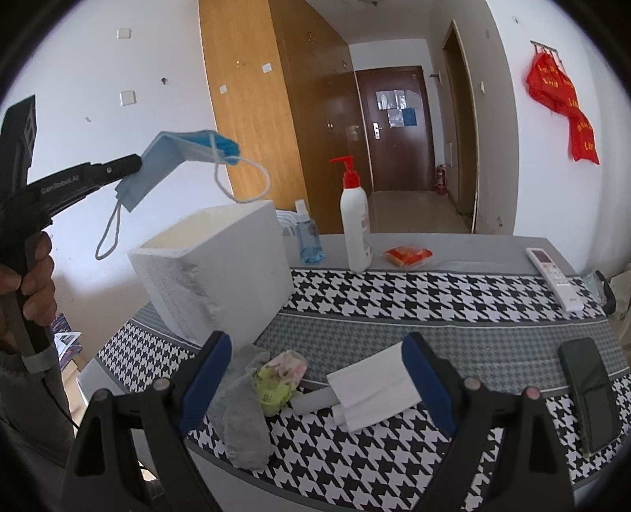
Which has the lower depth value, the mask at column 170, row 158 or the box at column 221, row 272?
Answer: The mask, I think.
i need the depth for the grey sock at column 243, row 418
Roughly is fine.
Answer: 185mm from the camera.
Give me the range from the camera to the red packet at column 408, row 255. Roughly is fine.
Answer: 400mm or so.
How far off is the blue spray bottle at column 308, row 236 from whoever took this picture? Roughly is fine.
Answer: Around 461mm.
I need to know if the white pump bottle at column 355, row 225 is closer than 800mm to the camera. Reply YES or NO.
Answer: YES
